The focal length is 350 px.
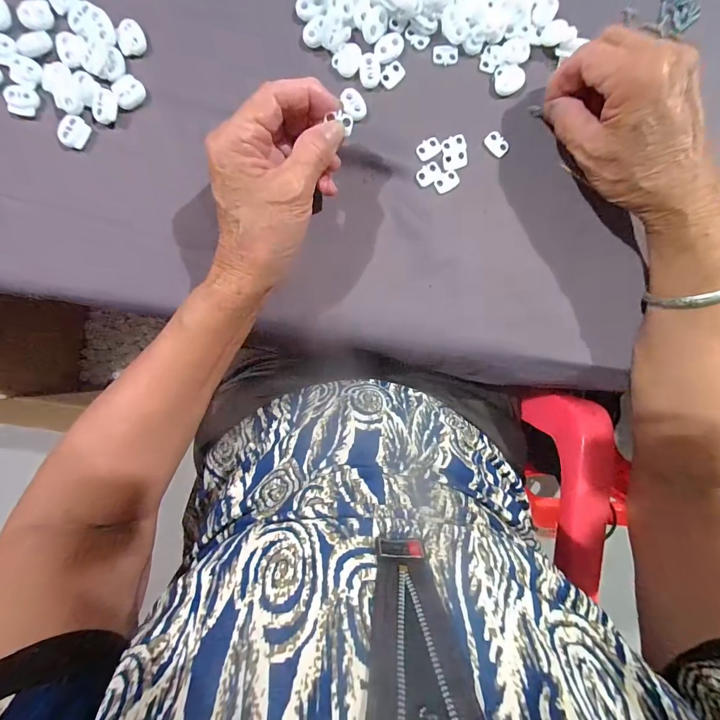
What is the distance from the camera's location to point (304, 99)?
0.21 m

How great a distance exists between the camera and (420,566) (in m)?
0.19

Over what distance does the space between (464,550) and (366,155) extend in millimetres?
277

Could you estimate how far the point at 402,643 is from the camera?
0.522 ft

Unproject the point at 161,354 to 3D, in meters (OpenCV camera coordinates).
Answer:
(-0.129, -0.003, 0.228)

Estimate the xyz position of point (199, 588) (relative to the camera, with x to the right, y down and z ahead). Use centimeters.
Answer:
(-8.4, 12.0, 18.5)

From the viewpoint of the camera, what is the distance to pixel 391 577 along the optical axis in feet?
0.61

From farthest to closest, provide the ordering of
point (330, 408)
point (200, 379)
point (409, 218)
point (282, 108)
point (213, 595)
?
1. point (330, 408)
2. point (409, 218)
3. point (200, 379)
4. point (282, 108)
5. point (213, 595)

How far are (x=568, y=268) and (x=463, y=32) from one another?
0.22 metres

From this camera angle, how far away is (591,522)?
1.049 ft

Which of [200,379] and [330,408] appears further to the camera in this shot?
[330,408]

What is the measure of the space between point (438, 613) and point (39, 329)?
0.84 metres

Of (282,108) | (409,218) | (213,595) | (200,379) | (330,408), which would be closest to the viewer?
(213,595)

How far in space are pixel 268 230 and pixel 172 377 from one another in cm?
11.3

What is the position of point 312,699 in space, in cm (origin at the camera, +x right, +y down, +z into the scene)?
(-1.9, 13.3, 13.9)

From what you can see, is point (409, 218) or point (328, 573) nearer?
point (328, 573)

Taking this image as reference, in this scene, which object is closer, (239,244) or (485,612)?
(485,612)

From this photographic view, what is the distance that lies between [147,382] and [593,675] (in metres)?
0.29

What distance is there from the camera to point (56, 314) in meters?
0.71

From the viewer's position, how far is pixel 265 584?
17.7 centimetres

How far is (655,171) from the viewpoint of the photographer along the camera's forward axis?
8.43 inches

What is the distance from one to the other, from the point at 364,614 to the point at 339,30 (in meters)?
0.37

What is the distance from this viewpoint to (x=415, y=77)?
0.26 m
